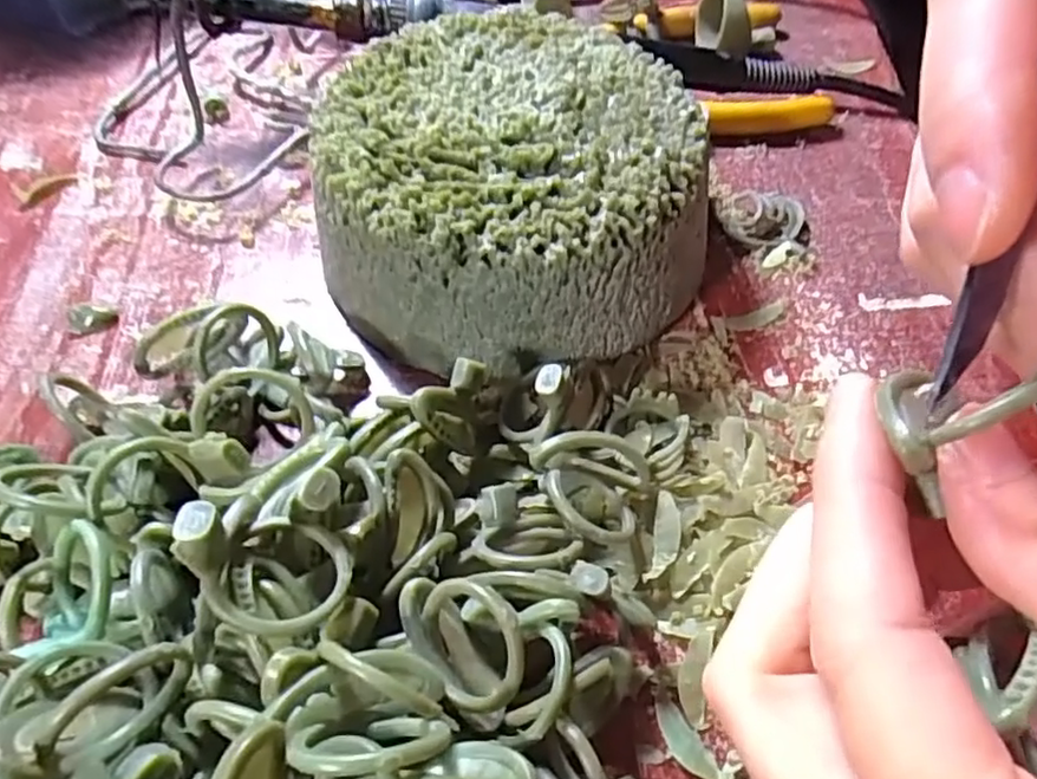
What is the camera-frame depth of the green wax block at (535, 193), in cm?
20.1
